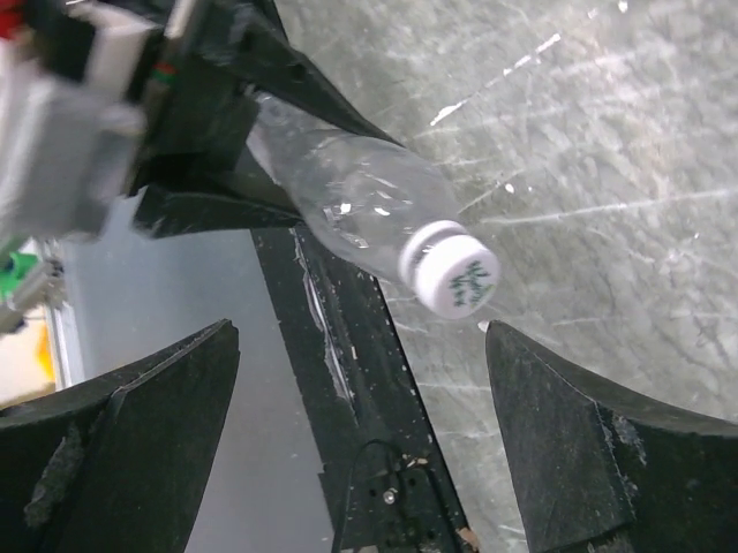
**Question:** Which object is smaller, the bottle or the white cap located at [457, 275], in terms of real physical size? Answer in JSON.
**Answer:** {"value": "white cap"}

**Question:** Along the camera's axes, how far is it from the white cap located at [457, 275] to the bottle located at [373, 201] in each of left/right, up/down and forward/back? Use millimeters. Use signs: + is right and up and forward. Answer in JSON.
**Answer:** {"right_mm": -29, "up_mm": 29, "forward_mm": 25}

